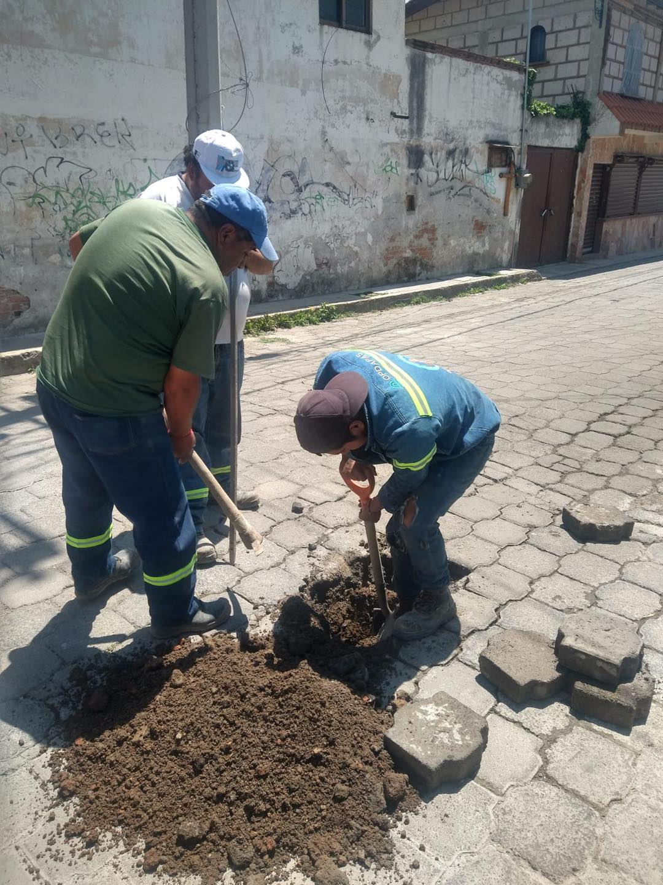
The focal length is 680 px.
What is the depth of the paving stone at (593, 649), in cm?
261.1
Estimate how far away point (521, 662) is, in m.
2.684
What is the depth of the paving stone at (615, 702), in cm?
251.8
